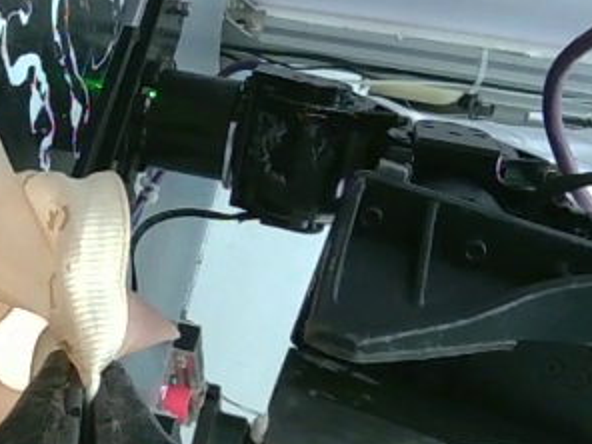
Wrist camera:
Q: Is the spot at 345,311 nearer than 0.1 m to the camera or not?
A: Nope.
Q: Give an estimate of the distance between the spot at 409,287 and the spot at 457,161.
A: 0.18 m.
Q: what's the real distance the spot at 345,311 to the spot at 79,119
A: 0.25 m.
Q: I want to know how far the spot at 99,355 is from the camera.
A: 0.13 m.
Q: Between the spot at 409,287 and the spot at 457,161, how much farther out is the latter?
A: 0.17 m.
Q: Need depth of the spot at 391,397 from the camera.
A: 0.26 m.
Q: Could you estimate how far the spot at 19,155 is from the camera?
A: 0.35 m.
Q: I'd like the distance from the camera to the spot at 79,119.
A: 0.42 m.
